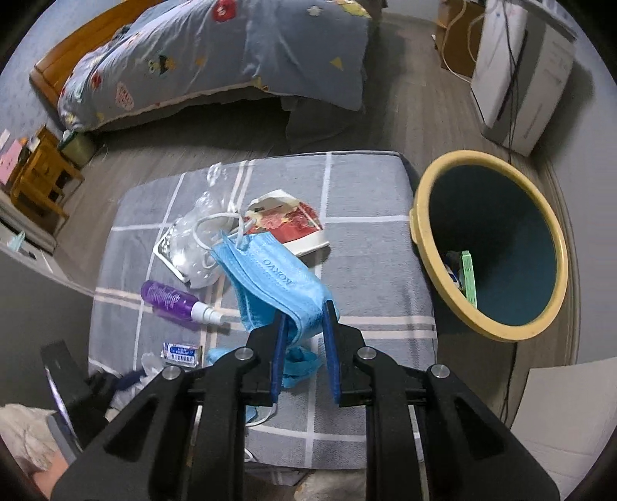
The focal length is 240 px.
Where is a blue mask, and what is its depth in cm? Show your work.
Location: (268, 279)
Edges: (237, 299), (307, 267)
Span in pixels = √((307 − 237)² + (299 − 267)²) = 77 px
Physical span ≈ 4.3 cm
Distance from the camera = focal length × physical span / span in pixels = 240 × 4.3 / 77 = 13.4 cm
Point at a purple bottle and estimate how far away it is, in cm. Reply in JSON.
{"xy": [176, 303], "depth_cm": 23.7}
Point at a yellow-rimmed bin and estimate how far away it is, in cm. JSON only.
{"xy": [474, 204], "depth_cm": 31.9}
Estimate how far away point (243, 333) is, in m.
0.24
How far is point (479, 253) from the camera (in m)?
0.38
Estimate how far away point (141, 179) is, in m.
0.73
